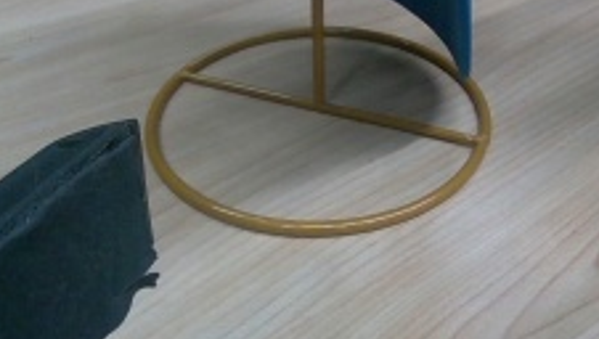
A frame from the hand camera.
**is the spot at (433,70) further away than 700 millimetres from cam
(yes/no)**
No

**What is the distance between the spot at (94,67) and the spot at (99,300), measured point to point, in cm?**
26.3 centimetres

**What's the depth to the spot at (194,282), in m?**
0.207 metres

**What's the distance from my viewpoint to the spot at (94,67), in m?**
0.319 metres

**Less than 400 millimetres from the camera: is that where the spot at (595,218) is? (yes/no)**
Yes

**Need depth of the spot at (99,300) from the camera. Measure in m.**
0.080 metres

